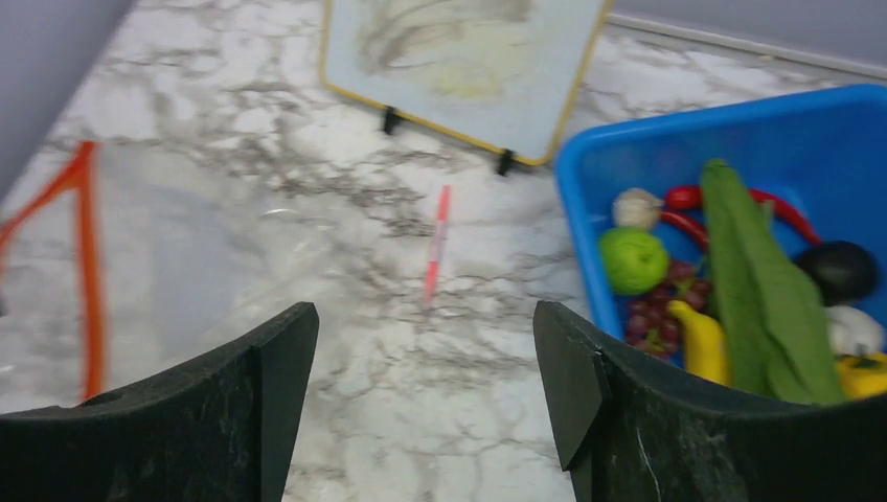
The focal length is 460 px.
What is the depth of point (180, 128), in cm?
57.8
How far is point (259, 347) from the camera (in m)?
0.101
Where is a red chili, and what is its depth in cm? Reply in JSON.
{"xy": [676, 219], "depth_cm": 47.1}
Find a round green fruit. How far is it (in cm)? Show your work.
Location: (633, 251)
Opposite edges: (628, 227), (644, 292)
Size in pixels = √((644 − 628)² + (292 − 227)²) = 67 px
Real size ≈ 6.2 cm
Depth = focal length × real size / size in pixels = 460 × 6.2 / 67 = 42.6 cm
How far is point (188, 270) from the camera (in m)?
0.518
